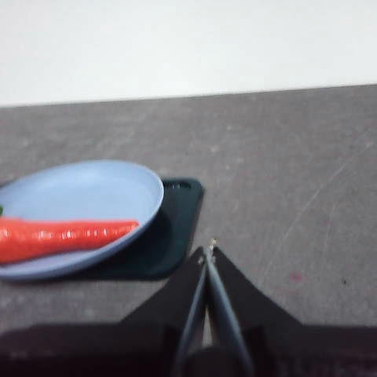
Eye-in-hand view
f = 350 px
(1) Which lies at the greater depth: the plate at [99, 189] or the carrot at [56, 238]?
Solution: plate
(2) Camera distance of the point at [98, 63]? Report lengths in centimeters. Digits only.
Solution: 75.7
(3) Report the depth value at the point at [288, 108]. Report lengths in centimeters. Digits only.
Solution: 62.9
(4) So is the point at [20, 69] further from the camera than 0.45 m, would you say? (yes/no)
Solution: yes
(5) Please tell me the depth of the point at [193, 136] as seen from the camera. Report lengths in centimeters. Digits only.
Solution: 57.0
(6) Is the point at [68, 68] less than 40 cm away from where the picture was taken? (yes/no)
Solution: no
